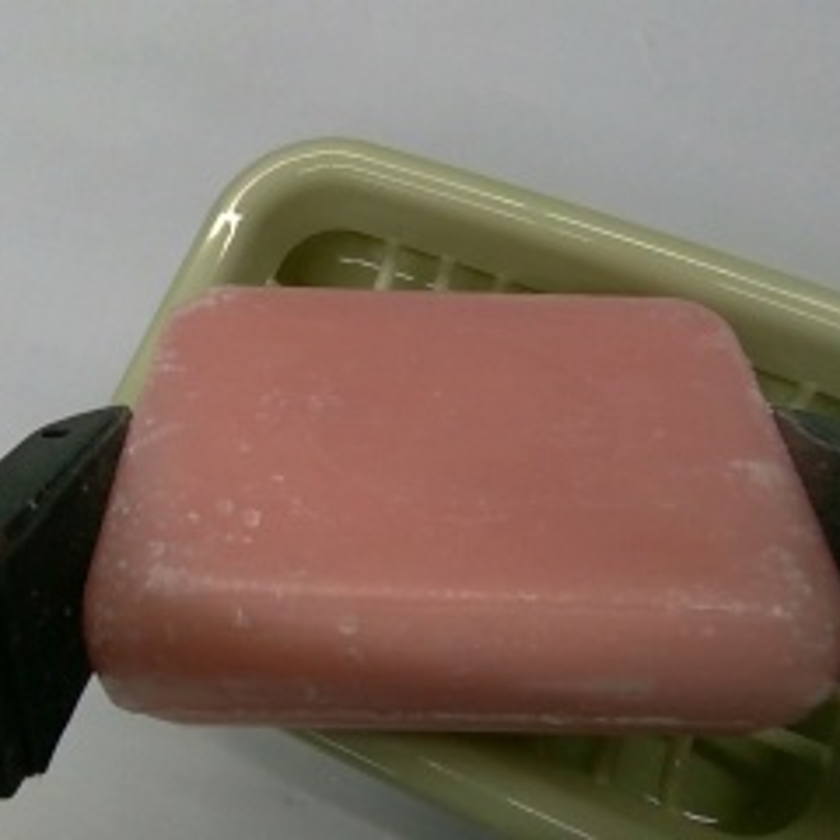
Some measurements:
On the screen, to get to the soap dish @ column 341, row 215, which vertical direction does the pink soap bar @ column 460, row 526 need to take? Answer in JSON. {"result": "up"}
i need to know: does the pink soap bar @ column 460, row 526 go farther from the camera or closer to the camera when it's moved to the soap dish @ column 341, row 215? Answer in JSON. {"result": "farther"}
